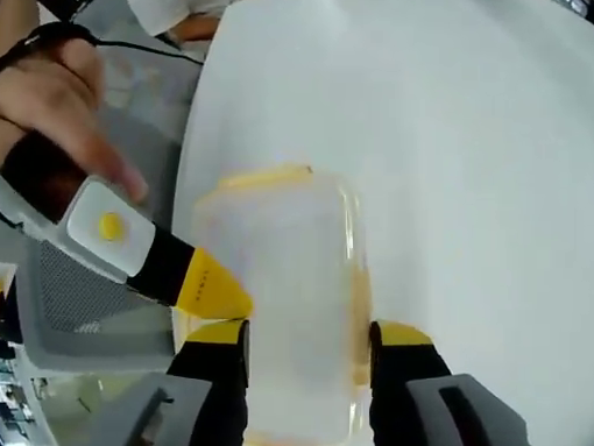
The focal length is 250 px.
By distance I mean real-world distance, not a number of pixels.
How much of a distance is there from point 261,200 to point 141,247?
16.0cm

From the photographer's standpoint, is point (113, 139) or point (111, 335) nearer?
point (111, 335)

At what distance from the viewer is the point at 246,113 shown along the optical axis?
10.13 inches

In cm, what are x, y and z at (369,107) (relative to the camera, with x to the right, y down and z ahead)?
(7.0, -11.2, 21.4)

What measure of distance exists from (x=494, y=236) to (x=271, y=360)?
21.6cm

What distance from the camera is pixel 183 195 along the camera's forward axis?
25.9 cm

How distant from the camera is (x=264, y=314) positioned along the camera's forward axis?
0.657 ft

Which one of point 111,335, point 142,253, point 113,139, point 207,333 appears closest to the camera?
point 142,253

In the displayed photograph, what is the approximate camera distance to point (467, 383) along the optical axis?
0.05 m

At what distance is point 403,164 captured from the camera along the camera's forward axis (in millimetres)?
193

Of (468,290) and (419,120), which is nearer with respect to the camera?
(468,290)

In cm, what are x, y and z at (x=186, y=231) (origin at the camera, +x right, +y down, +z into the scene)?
(-11.8, 0.9, 24.6)

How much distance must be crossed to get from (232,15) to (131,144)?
13.11 inches

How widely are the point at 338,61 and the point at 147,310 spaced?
0.36m

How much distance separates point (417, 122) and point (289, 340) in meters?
0.23

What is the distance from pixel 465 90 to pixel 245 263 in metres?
0.28

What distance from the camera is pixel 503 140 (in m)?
0.17

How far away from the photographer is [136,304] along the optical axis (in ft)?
0.75

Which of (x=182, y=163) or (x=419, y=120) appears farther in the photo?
(x=182, y=163)

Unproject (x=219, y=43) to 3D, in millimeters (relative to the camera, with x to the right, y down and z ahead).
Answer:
(-135, -302, 324)

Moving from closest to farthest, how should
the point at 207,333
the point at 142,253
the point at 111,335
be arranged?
the point at 142,253 < the point at 207,333 < the point at 111,335

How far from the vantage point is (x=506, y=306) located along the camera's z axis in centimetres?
14.1

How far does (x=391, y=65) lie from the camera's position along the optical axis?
0.22 meters
